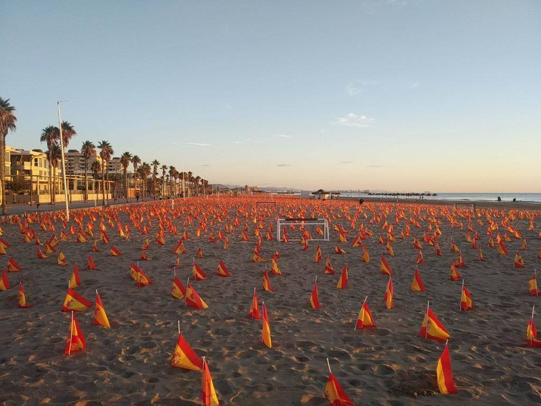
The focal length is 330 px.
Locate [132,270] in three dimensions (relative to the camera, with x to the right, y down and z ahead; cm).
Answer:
(-340, 166, 816)

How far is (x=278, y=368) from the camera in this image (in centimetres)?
420

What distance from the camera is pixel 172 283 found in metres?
8.11

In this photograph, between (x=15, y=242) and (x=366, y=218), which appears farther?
(x=366, y=218)

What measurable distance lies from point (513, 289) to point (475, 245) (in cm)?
649

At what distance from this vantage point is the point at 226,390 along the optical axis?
12.2 ft

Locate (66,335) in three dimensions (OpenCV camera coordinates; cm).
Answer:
(-315, 205, 512)

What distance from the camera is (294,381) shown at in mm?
3900

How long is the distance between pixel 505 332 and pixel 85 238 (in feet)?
50.2

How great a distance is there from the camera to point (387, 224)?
21.0m

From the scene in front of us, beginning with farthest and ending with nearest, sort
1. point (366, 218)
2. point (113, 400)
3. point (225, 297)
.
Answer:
point (366, 218)
point (225, 297)
point (113, 400)

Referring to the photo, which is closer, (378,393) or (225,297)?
(378,393)

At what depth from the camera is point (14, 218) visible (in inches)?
938

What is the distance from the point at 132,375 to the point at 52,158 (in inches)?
2398

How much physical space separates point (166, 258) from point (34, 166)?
80.4 m

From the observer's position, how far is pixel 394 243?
1449 cm

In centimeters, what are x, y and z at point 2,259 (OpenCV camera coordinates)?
(-881, 185, 1088)

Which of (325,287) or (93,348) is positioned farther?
(325,287)

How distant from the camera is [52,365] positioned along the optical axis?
4219mm

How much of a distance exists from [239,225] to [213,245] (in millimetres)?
6825

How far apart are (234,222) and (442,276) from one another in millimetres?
13816

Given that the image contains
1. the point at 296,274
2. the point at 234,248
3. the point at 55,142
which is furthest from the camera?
the point at 55,142

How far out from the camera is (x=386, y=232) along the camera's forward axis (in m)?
17.7
